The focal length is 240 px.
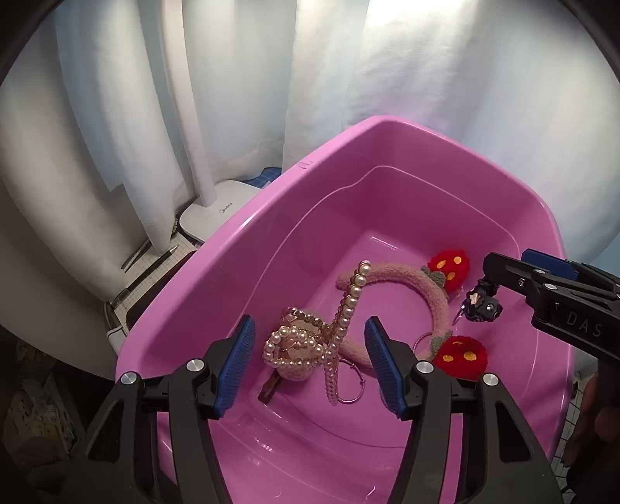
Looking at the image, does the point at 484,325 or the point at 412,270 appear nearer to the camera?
the point at 484,325

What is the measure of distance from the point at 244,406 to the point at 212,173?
354 mm

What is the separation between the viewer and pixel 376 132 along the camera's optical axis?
8.85 inches

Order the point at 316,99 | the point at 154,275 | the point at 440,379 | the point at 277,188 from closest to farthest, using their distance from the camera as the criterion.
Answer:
the point at 440,379 → the point at 277,188 → the point at 316,99 → the point at 154,275

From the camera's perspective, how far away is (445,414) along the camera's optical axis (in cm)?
5.1

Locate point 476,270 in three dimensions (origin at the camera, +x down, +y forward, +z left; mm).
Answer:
(16, 288, -245)

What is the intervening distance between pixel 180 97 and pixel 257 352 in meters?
0.314

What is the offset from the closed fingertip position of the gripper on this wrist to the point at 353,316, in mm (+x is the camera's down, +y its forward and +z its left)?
(37, 160, -55)

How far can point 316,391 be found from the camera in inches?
9.37

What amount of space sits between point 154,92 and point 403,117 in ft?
1.038

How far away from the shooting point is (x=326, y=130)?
0.327m

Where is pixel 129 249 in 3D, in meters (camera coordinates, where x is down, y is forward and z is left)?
(-0.017, 0.326, 0.315)

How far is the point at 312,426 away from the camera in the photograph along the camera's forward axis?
0.706 feet

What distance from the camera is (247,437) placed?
0.201 m

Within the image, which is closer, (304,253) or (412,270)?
(304,253)

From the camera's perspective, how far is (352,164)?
219 millimetres

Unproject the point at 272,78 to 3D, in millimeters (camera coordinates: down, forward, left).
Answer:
(-300, 309, 63)

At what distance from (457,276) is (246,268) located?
278mm

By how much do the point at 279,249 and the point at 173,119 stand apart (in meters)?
0.254

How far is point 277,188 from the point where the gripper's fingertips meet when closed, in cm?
8.3

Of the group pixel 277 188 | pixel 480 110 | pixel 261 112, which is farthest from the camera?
pixel 261 112

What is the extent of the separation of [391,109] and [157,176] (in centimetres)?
30.5

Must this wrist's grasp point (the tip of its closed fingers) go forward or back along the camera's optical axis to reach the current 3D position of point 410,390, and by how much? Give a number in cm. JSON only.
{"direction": "back", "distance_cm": 6.4}

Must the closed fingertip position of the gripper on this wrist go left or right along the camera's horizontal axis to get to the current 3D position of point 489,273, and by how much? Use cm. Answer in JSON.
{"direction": "right", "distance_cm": 12.4}

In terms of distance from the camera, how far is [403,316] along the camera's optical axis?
291 mm

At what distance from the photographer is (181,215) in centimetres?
36.7

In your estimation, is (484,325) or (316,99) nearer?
(484,325)
